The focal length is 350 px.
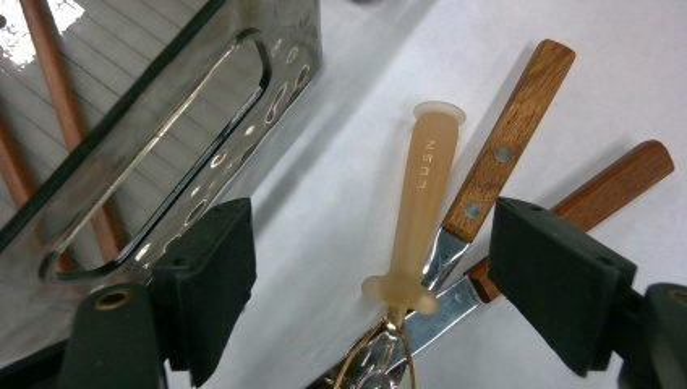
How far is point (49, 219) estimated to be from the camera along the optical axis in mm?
74

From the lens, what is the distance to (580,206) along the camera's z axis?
0.448 feet

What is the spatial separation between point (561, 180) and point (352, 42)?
0.362ft

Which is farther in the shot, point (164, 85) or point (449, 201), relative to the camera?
point (449, 201)

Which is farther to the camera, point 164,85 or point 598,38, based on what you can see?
point 598,38

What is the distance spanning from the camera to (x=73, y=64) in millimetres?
155

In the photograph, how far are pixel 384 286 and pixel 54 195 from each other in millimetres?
98

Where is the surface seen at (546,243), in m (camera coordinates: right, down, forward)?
(0.044, 0.011, 0.076)

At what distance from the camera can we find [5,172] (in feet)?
0.46

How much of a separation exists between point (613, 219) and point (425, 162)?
8.6cm

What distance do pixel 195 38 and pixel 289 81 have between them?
60mm

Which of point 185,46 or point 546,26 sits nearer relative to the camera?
point 185,46

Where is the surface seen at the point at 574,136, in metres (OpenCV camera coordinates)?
(0.102, -0.026, 0.154)

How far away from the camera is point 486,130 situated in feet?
0.51

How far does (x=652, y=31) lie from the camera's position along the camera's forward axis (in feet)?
0.54

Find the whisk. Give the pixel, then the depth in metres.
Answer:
(422,201), 0.133 metres

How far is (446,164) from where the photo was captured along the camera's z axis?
0.14m

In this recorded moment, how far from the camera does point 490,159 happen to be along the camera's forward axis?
14.2cm
